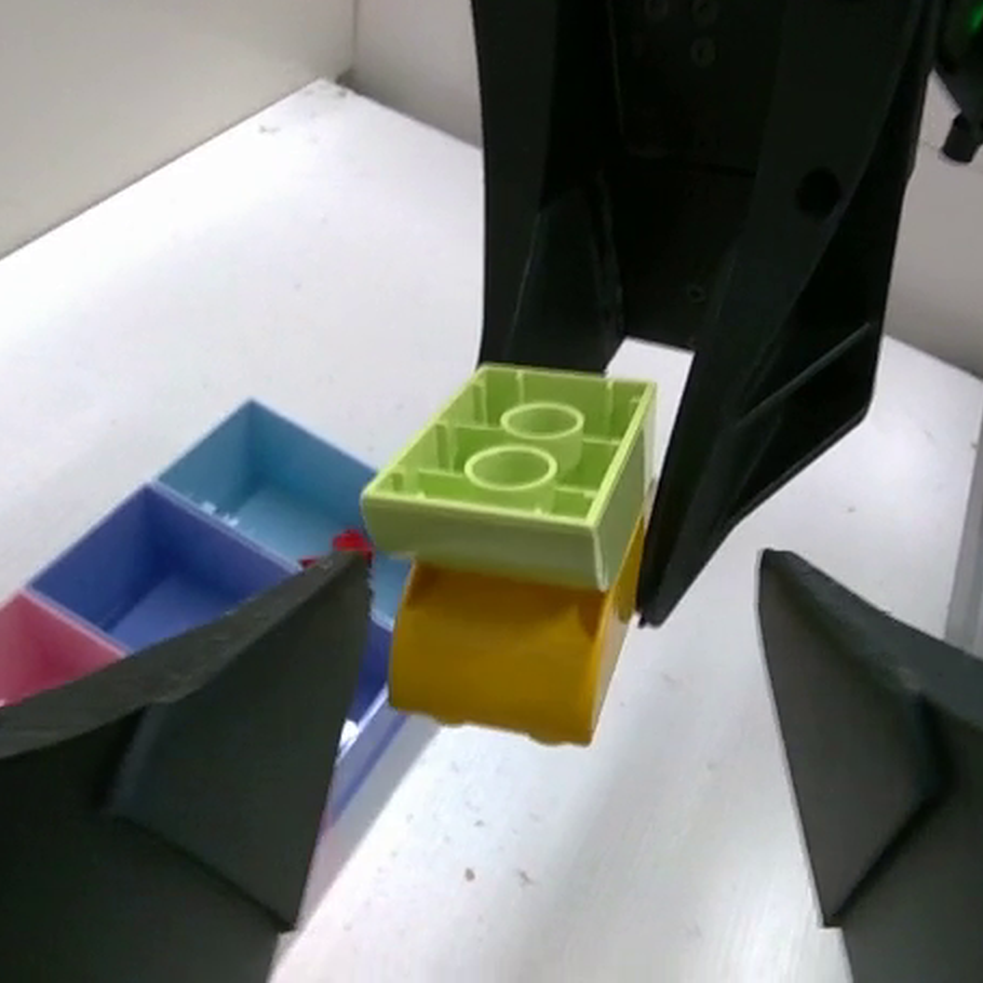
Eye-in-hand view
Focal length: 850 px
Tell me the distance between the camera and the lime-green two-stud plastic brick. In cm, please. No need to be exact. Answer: Around 12 centimetres.
